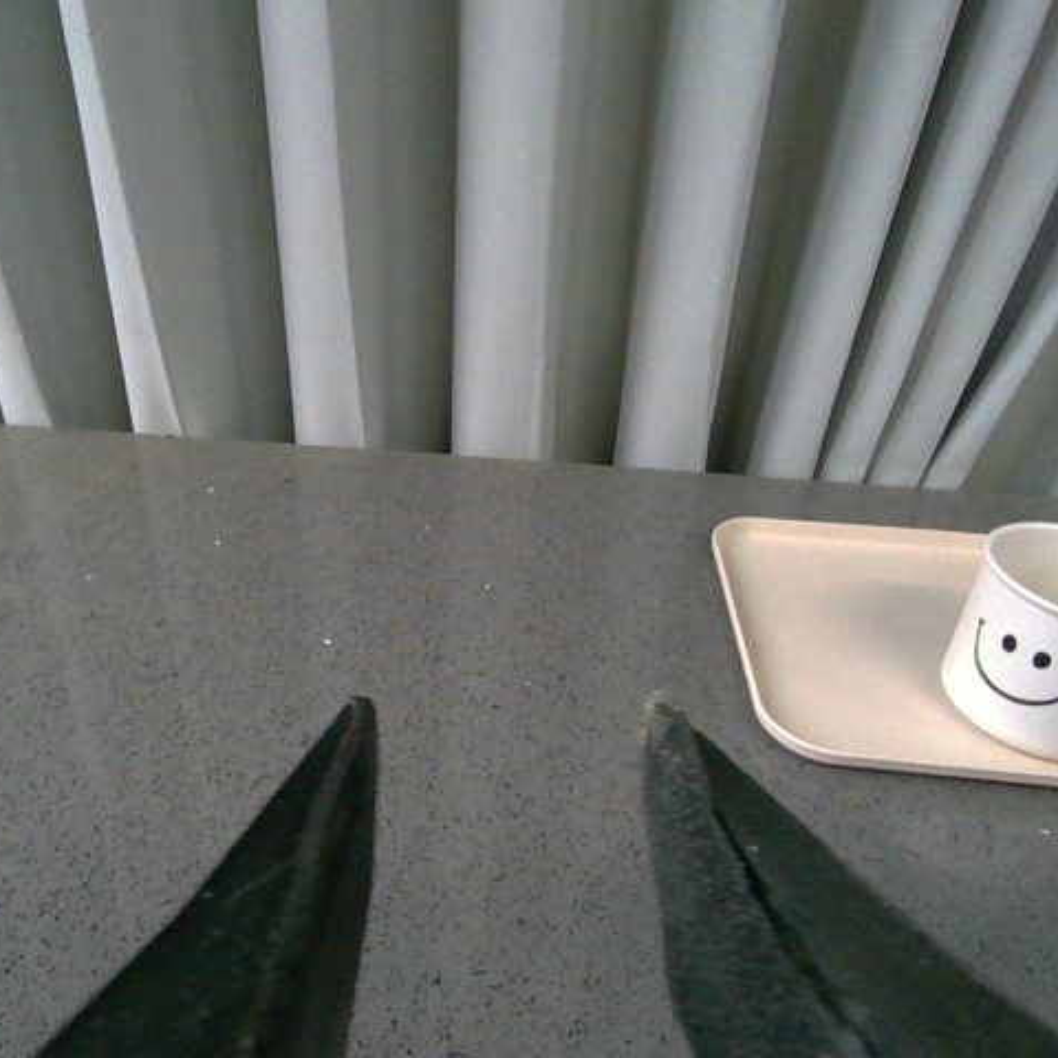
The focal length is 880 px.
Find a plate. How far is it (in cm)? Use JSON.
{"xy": [845, 611], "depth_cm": 53.1}
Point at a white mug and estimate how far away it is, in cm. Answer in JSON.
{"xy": [1034, 671], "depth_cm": 40.6}
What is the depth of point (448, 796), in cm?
40.2
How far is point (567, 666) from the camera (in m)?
0.482
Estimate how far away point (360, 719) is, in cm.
9.3
